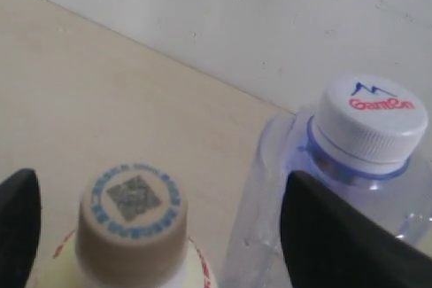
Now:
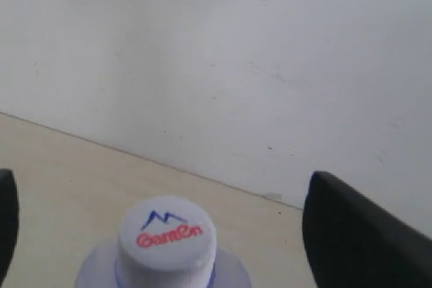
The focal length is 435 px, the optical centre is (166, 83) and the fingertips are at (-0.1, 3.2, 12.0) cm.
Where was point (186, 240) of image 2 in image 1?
[399, 110]
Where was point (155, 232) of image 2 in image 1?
[366, 99]
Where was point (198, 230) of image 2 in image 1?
[410, 105]
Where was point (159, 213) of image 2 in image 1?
[365, 85]
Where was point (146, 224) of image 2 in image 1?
[355, 92]
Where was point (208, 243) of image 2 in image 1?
[422, 119]
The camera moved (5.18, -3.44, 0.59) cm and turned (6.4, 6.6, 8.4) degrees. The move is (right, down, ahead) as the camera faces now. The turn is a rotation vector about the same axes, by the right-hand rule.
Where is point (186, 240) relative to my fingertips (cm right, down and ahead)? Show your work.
Match in image 1: (399, 110)
Lens distortion: small
With the camera's turn undone = (399, 110) rotated by (-6.4, -6.6, -8.4) degrees = (345, 127)
Parallax in x = 345 - 186 = 159 px
Pixels from centre = 345 - 166 = 179 px
Depth = (focal length × move right - pixels from centre × move ahead) / parallax = (435 × 5.18 - 179 × 0.59) / 159 = (2253.3 - 105.61) / 159 = 2147.69 / 159 = 13.5 cm
Right of the camera = (x - centre x) × depth / focal length = (186 - 166) × 13.5 / 435 = 0.6 cm
Down from the camera = (y - centre y) × depth / focal length = (240 - 83) × 13.5 / 435 = 4.9 cm
From the fingertips = (right, down, depth) - fingertips = (0.6, 4.9, 13.5) - (-0.1, 3.2, 12.0) = (0.7, 1.7, 1.5) cm
Between the fingers? no
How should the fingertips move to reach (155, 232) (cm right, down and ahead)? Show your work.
Match in image 1: (366, 99)
Lens distortion: small
With the camera's turn undone = (366, 99) rotated by (-6.4, -6.6, -8.4) degrees = (313, 121)
Parallax in x = 313 - 155 = 158 px
Pixels from centre = 313 - 166 = 147 px
Depth = (focal length × move right - pixels from centre × move ahead) / parallax = (435 × 5.18 - 147 × 0.59) / 158 = (2253.3 - 86.73) / 158 = 2166.57 / 158 = 13.7 cm
Right of the camera = (x - centre x) × depth / focal length = (155 - 166) × 13.7 / 435 = -0.3 cm
Down from the camera = (y - centre y) × depth / focal length = (232 - 83) × 13.7 / 435 = 4.7 cm
From the fingertips = (right, down, depth) - fingertips = (-0.3, 4.7, 13.7) - (-0.1, 3.2, 12.0) = (-0.2, 1.5, 1.7) cm
Between the fingers? no
